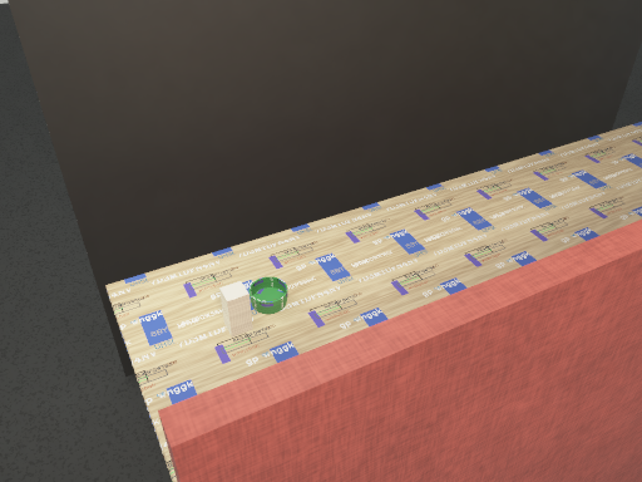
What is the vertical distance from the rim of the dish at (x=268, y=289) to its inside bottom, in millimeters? 22
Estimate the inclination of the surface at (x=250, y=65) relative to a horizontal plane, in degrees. 90
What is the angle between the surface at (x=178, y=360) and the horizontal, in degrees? 0
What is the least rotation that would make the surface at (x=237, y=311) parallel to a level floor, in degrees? 90
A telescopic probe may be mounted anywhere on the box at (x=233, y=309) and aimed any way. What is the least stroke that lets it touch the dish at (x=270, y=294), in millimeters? 19
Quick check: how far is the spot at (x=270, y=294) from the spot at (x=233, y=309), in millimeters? 113
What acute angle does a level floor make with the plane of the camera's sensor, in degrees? 52
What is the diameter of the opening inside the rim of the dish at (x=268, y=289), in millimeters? 60
